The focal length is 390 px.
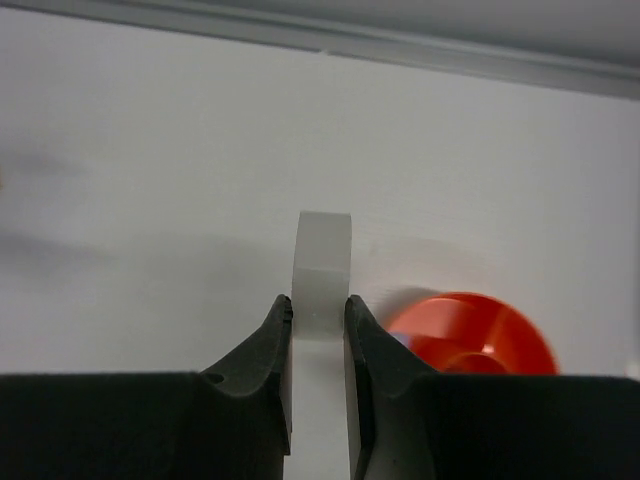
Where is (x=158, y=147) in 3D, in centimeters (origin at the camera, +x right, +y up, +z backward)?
(-18.4, 10.5, -43.3)

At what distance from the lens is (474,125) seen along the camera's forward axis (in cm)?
43.0

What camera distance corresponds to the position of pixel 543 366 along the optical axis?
12.51 inches

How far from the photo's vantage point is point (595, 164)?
0.421m

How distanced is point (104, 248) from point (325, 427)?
0.296 metres

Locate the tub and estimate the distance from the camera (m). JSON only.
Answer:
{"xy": [470, 335], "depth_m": 0.339}

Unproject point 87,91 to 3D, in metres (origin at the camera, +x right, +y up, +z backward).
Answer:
(-0.271, 0.173, -0.444)

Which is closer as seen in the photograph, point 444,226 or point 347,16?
point 444,226

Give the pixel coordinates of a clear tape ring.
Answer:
[322, 270]

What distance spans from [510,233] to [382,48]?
25.6cm

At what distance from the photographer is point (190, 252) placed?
1.360ft

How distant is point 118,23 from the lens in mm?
470

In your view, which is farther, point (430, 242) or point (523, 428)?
point (430, 242)

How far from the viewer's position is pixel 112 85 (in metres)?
0.445

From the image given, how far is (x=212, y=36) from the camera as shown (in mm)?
462

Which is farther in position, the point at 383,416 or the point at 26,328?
the point at 26,328

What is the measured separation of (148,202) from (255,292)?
6.03 inches

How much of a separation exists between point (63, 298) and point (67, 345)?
4.9 cm

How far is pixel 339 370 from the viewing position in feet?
1.293
